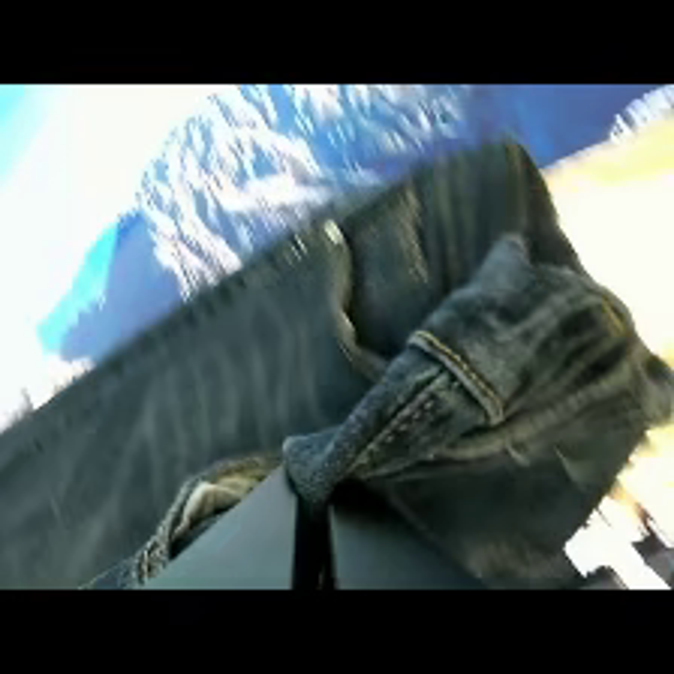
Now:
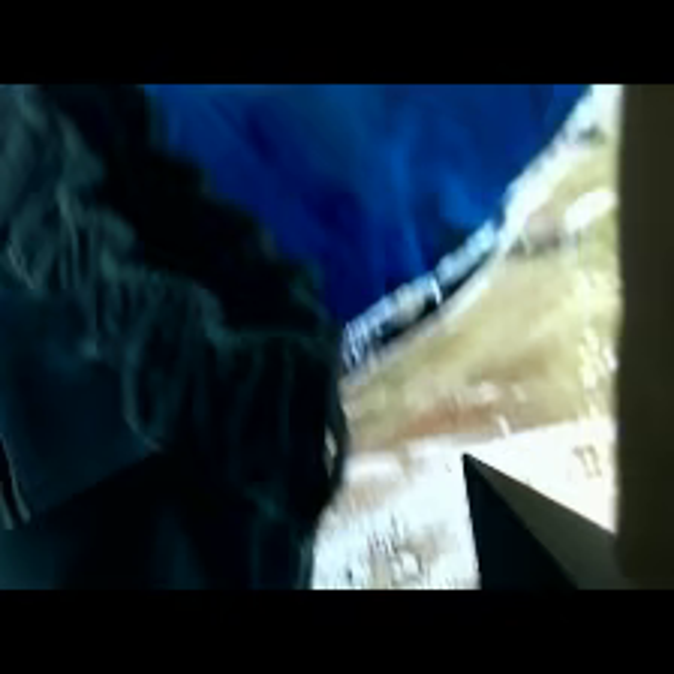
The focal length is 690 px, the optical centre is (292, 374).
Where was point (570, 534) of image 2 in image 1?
on the gripper
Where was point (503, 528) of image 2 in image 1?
on the gripper
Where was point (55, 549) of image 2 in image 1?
on the gripper
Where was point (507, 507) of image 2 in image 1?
on the gripper
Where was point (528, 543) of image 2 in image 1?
on the gripper
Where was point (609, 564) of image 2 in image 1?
on the gripper
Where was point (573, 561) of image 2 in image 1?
on the gripper
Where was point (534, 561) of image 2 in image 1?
on the gripper
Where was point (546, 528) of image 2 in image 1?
on the gripper
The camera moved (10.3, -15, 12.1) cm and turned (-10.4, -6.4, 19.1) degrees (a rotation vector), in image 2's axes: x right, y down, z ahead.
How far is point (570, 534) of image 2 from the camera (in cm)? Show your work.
Same point in image 1: it moves with the camera, so can't triangulate
Depth by eye ≈ 12.7 cm
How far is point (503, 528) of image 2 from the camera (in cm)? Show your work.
Same point in image 1: it moves with the camera, so can't triangulate
Depth by eye ≈ 15.7 cm
